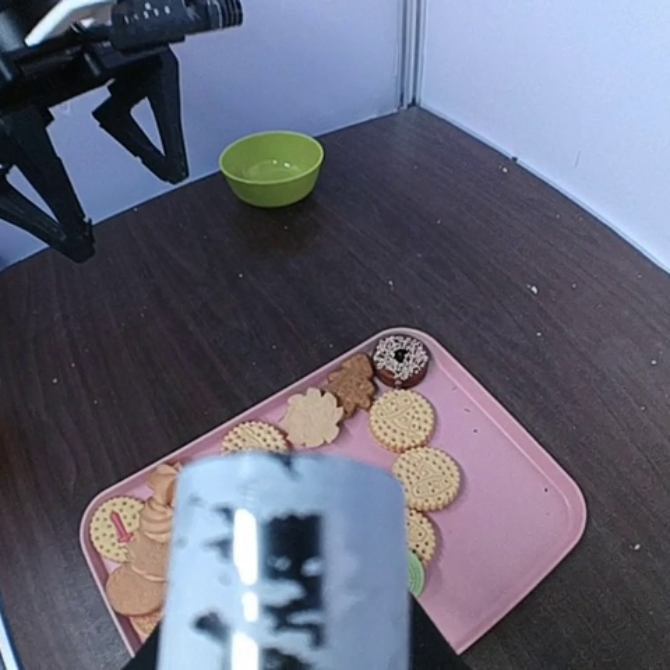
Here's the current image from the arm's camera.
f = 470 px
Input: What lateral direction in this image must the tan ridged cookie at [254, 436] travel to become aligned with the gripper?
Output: right
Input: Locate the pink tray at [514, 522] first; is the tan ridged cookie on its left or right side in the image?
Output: left
